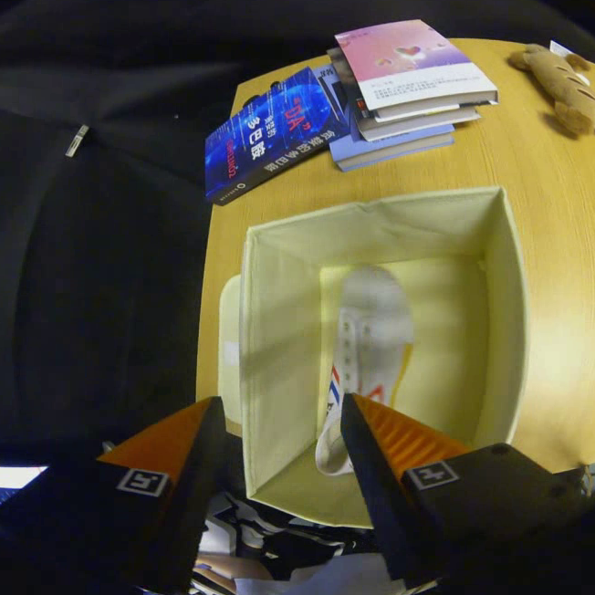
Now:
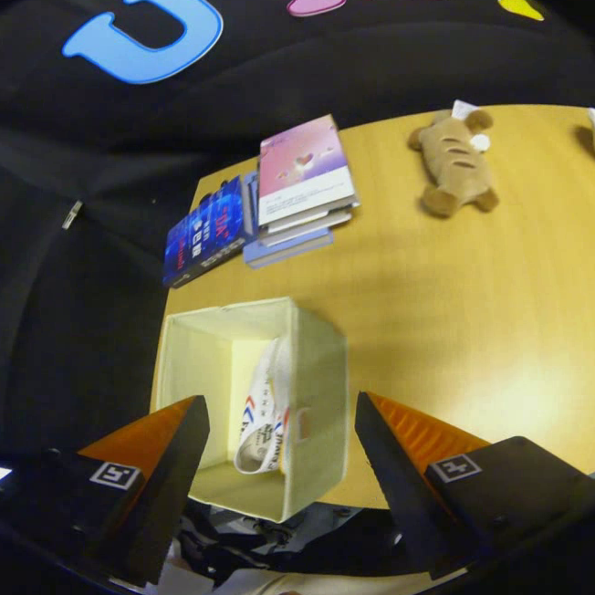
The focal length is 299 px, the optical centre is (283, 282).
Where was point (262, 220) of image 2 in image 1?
[370, 106]
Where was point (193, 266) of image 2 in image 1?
[252, 171]
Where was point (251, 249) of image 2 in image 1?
[342, 145]
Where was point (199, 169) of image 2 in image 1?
[238, 75]
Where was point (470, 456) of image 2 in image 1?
on the gripper
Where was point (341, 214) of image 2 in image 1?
[471, 112]
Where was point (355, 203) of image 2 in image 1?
[492, 100]
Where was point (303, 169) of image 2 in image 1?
[413, 58]
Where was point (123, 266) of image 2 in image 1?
[143, 193]
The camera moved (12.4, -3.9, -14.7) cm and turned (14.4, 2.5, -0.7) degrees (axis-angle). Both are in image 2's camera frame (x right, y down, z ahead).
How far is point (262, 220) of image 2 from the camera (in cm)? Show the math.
Match in image 1: (370, 106)
Lens distortion: too large to triangulate
Depth ≈ 47.0 cm
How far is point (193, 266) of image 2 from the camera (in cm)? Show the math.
Match in image 1: (252, 171)
Lens distortion: too large to triangulate
Depth ≈ 59.3 cm
